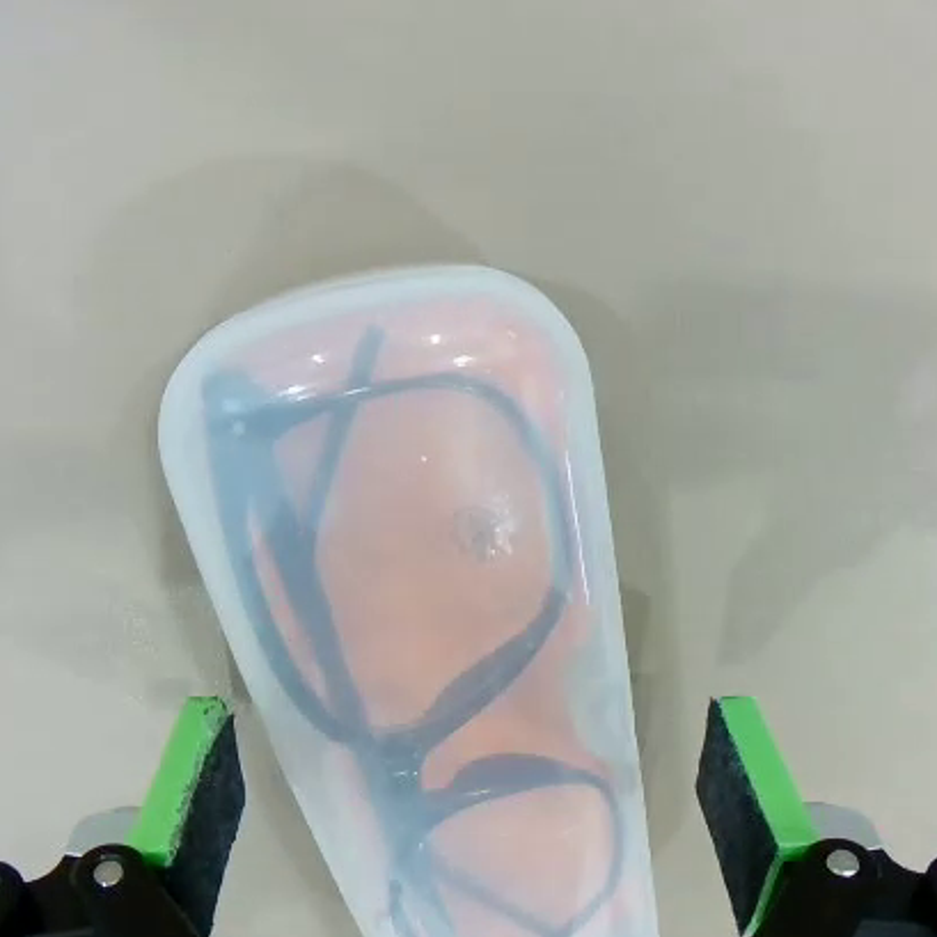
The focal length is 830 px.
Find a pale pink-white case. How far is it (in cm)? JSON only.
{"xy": [402, 610], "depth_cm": 12.5}
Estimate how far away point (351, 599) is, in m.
0.124
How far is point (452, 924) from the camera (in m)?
0.148
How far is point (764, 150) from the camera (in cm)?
12.4
